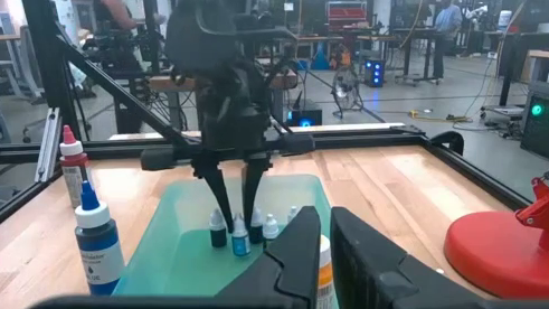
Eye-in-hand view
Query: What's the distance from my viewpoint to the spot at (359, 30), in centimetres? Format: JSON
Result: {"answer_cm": 422}
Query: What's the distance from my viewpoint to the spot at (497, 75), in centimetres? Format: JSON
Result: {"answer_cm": 413}
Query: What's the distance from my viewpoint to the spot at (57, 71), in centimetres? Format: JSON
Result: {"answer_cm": 70}
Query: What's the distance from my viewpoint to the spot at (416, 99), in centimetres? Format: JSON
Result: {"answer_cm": 423}
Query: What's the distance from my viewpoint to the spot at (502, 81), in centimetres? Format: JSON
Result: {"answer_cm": 421}
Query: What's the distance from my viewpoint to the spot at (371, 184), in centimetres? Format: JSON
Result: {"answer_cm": 60}
